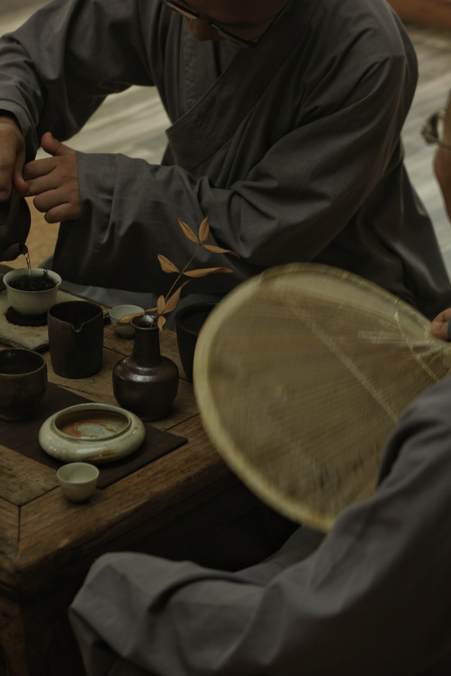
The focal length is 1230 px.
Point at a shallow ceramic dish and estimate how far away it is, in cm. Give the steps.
Location: (92, 433)
Opposite edges: (39, 436), (144, 431)
Size in pixels = sqrt((144 - 39)**2 + (436 - 431)**2) = 105 px
Physical size ~ 13.9 cm
Distance from the camera = focal length * physical size / size in pixels = 1230 * 13.9 / 105 = 162.8 cm
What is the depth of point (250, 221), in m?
1.998
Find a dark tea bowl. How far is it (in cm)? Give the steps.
Location: (190, 332)
Opposite edges: (186, 377), (196, 303)
Size in pixels = sqrt((196 - 186)**2 + (377 - 303)**2) = 75 px
Physical size ~ 11.1 cm
Distance from the camera = focal length * physical size / size in pixels = 1230 * 11.1 / 75 = 182.0 cm
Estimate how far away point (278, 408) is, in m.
1.535
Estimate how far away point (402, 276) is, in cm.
222.3
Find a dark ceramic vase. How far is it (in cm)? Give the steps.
Location: (145, 375)
Opposite edges: (144, 314), (147, 420)
Size in pixels = sqrt((147 - 144)**2 + (420 - 314)**2) = 106 px
Physical size ~ 14.7 cm
Distance from the camera = focal length * physical size / size in pixels = 1230 * 14.7 / 106 = 170.6 cm
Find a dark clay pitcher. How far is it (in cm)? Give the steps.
Location: (75, 339)
Opposite edges: (75, 300), (76, 377)
Size in pixels = sqrt((76 - 75)**2 + (377 - 300)**2) = 77 px
Physical size ~ 11.3 cm
Distance from the camera = focal length * physical size / size in pixels = 1230 * 11.3 / 77 = 180.5 cm
